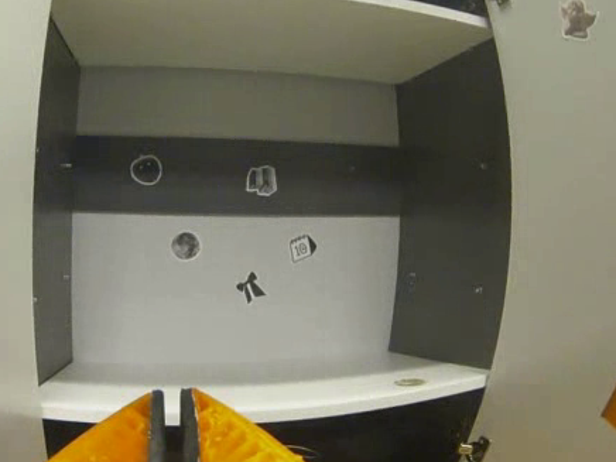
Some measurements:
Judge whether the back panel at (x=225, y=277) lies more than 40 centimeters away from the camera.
yes
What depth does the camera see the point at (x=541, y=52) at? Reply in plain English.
I'd estimate 34.1 centimeters.
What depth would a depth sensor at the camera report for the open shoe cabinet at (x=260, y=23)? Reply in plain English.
The open shoe cabinet at (x=260, y=23) sits about 40.6 centimeters away.
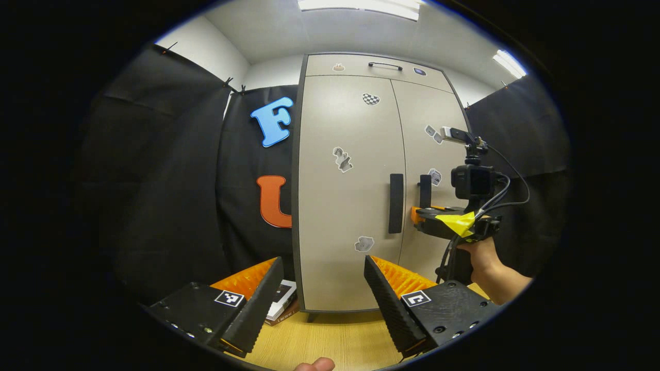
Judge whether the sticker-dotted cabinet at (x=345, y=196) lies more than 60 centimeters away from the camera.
no
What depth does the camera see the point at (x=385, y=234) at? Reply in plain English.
I'd estimate 35.8 centimeters.
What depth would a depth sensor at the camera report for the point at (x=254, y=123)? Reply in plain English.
The point at (x=254, y=123) sits about 85.2 centimeters away.
